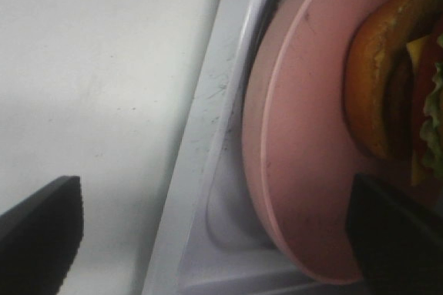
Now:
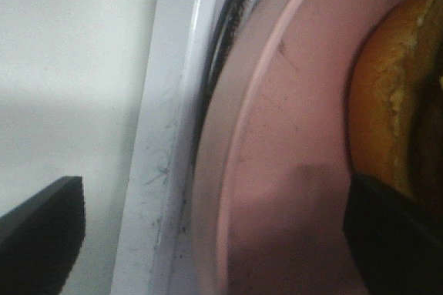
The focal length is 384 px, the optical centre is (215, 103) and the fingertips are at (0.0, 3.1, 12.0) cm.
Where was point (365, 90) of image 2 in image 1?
[359, 52]
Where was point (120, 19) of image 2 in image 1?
out of view
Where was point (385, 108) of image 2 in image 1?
[370, 63]
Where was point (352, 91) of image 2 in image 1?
[350, 54]
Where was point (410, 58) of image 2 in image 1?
[390, 32]
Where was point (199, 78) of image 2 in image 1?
[253, 28]
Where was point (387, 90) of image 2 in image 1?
[372, 51]
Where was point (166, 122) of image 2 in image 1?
[227, 57]
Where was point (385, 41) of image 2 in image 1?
[376, 20]
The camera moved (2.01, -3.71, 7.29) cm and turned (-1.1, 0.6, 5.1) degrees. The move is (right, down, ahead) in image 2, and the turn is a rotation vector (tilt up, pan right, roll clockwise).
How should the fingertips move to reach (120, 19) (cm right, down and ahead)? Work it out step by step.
Match in image 1: out of view, so can't triangulate
Depth: about 16.0 cm
Right of the camera = (x - centre x) * depth / focal length = (120 - 215) * 16.0 / 384 = -4.0 cm
Down from the camera = (y - centre y) * depth / focal length = (19 - 103) * 16.0 / 384 = -3.5 cm
Offset = (right, down, depth) - fingertips = (-4.0, -3.5, 16.0) - (0.0, 3.1, 12.0) = (-4.0, -6.6, 4.0) cm
Between the fingers? no
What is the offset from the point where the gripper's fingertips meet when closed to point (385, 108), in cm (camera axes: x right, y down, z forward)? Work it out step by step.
Match in image 1: (370, 63)
Lens distortion: small
Corrected for the turn = (370, 63) rotated by (1.1, -0.6, -5.1) degrees = (361, 42)
Parallax in y = 42 - 108 = -66 px
Pixels from centre = 42 - 103 = -61 px
Depth = (focal length * move down - pixels from centre * move ahead) / parallax = (384 * (-3.71) - (-61) * 7.29) / (-66) = (-1424.64 - (-444.69)) / (-66) = -979.95 / (-66) = 14.8 cm
Right of the camera = (x - centre x) * depth / focal length = (385 - 215) * 14.8 / 384 = 6.6 cm
Down from the camera = (y - centre y) * depth / focal length = (108 - 103) * 14.8 / 384 = 0.2 cm
Offset = (right, down, depth) - fingertips = (6.6, 0.2, 14.8) - (0.0, 3.1, 12.0) = (6.6, -2.9, 2.8) cm
Between the fingers? no
